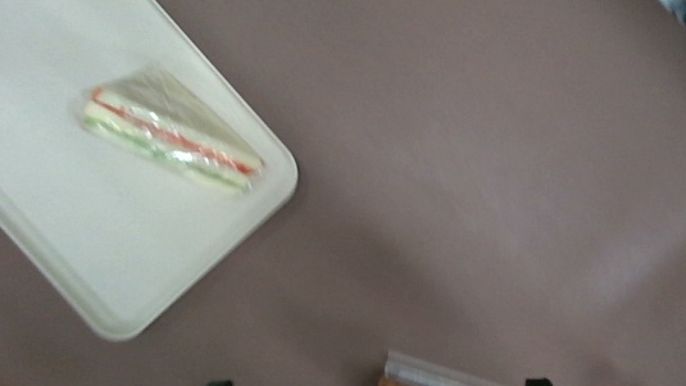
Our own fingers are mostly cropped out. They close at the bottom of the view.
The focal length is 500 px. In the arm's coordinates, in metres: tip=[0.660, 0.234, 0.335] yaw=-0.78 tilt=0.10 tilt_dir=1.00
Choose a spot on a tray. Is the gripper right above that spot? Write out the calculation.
Tray: at (121, 232)
Where the gripper would land: (416, 259)
Gap right in the picture ≈ -0.298 m
Gap up in the picture ≈ 0.032 m
Picture right, in the arm's axes = (cos(yaw), sin(yaw)) = (cos(-0.78), sin(-0.78)) = (0.711, -0.703)
Picture up, in the arm's axes = (-sin(yaw), cos(yaw)) = (0.703, 0.711)
Move = gap right × picture right + gap up × picture up = -0.298 × (0.711, -0.703) + 0.032 × (0.703, 0.711) = (-0.189, 0.232) m
Target = tip + move = (0.660, 0.234) + (-0.189, 0.232) = (0.471, 0.466) m
Length of the move = √((-0.189)² + 0.232²) = 0.299 m
Lined up (within 0.02 m)? 0.299 ≥ 0.02, so no
